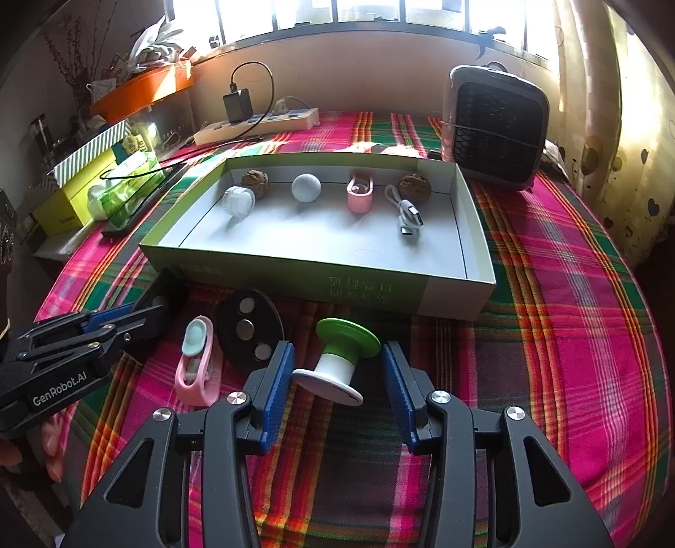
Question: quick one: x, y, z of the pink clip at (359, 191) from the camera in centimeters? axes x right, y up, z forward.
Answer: (2.1, 7.9, 21.4)

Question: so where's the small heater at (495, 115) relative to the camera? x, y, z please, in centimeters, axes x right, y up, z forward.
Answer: (15.7, 16.4, 17.8)

